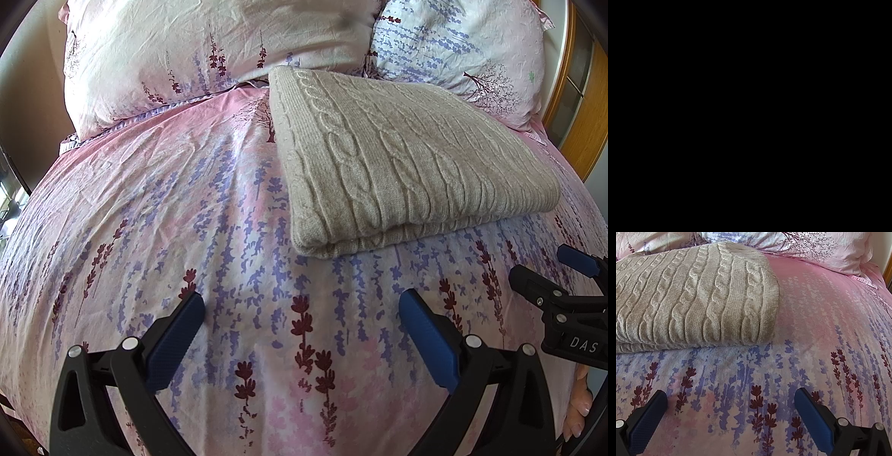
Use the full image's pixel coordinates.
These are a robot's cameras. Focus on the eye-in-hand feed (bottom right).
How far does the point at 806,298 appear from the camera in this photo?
20.2 cm

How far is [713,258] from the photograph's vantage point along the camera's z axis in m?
0.152

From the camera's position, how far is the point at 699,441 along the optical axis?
8.4cm

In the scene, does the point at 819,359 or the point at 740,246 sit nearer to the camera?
the point at 819,359

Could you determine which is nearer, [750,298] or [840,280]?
[750,298]

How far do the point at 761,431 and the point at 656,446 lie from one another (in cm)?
7.8

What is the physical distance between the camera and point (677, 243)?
0.792 ft

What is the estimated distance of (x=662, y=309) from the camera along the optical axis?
10.0 centimetres

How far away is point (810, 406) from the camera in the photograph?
0.286 ft

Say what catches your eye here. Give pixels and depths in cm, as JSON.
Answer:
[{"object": "sweater", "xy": [682, 302], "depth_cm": 10.6}]

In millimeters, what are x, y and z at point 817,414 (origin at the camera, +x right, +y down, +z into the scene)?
(39, 40, 77)

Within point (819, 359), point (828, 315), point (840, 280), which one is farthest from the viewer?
point (840, 280)

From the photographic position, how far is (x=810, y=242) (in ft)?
0.779

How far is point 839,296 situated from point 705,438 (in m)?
0.271

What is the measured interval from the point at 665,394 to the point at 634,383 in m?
0.040

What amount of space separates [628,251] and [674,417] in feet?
1.187

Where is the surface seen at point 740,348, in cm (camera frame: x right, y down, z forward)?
(-1.2, 0.4, 13.8)

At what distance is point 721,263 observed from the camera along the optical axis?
0.142 meters
